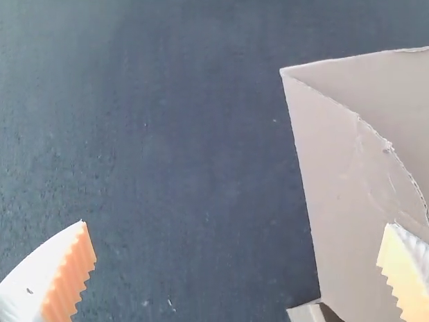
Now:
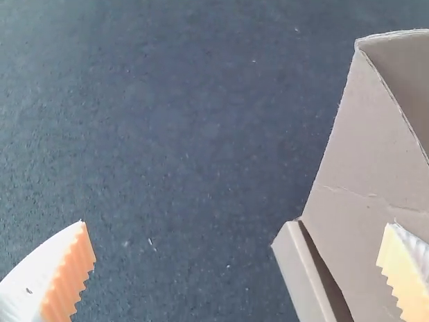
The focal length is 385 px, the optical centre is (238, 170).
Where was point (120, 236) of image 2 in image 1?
[139, 296]
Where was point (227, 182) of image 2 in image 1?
[246, 246]
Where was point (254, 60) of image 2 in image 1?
[274, 120]
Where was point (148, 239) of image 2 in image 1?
[168, 300]
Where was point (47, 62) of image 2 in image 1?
[60, 108]
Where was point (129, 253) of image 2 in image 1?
[148, 312]
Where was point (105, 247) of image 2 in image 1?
[124, 305]
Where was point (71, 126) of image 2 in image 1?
[87, 180]
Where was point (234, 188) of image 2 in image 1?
[253, 253]
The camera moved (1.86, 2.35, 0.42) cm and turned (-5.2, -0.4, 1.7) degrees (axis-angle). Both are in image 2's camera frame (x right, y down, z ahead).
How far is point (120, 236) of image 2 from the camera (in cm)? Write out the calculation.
In image 1: (139, 296)
Lens distortion: too large to triangulate
Estimated depth ≈ 28.0 cm
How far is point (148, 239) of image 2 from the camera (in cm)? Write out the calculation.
In image 1: (168, 300)
Lens distortion: too large to triangulate
Estimated depth ≈ 28.0 cm
